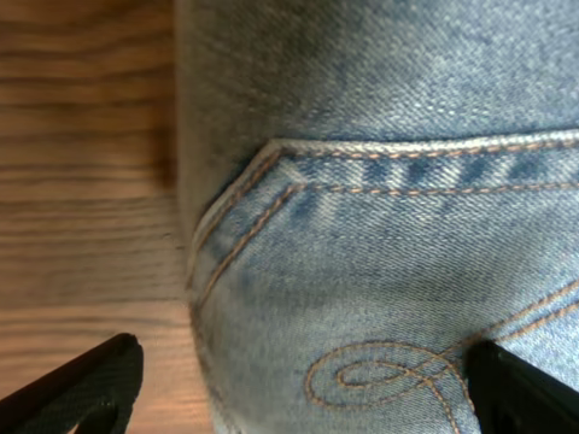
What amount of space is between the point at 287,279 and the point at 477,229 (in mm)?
52

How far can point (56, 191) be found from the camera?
119mm

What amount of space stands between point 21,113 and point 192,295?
73 millimetres

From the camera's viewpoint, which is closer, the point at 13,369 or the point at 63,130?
the point at 63,130

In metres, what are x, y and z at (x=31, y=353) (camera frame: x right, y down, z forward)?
(-0.094, 0.050, 0.146)

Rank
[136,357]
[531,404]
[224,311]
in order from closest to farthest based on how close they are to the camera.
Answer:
[531,404] < [136,357] < [224,311]

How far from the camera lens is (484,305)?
11.0cm

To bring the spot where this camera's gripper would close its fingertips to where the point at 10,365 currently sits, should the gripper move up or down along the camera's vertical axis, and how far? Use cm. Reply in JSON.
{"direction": "down", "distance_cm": 2.1}

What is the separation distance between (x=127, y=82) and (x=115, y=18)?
0.050ft

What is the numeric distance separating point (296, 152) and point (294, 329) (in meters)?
0.053

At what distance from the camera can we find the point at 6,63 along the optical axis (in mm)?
101

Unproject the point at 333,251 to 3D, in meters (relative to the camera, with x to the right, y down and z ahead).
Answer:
(0.012, 0.009, 0.103)

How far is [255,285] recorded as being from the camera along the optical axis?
4.42 inches

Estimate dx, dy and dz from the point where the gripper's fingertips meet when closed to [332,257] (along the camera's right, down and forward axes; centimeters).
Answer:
(0.8, -2.3, 0.9)

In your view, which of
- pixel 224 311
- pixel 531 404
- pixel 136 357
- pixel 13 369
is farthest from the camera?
pixel 13 369

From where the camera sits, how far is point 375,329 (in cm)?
11.3

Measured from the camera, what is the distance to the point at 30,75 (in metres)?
0.103

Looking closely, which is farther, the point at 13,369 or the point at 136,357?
the point at 13,369

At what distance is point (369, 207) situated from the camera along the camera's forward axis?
3.84 inches

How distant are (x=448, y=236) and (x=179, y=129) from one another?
0.080 meters

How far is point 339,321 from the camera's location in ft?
0.370

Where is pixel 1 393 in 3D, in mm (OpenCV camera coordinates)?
(-109, 67, 153)

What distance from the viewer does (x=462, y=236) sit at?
0.101 meters

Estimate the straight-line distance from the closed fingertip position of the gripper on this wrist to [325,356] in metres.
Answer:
0.025

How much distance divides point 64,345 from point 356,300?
4.34 inches

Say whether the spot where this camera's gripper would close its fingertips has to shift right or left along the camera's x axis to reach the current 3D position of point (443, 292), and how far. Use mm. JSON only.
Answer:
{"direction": "right", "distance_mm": 39}
